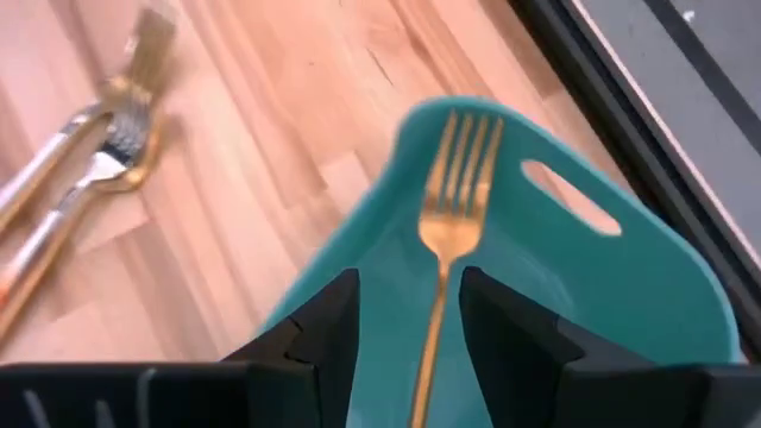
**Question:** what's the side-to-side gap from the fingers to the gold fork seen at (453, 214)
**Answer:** Right 2.2 cm

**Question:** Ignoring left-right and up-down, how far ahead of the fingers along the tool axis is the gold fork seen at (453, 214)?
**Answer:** 6.0 cm

